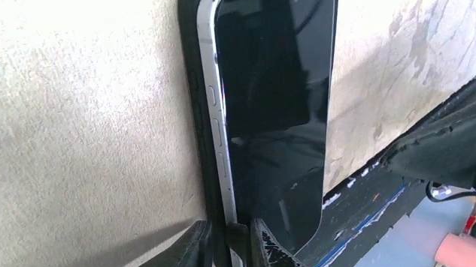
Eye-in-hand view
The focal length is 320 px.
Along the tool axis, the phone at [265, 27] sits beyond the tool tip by 1.3 inches.
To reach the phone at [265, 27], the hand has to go right.
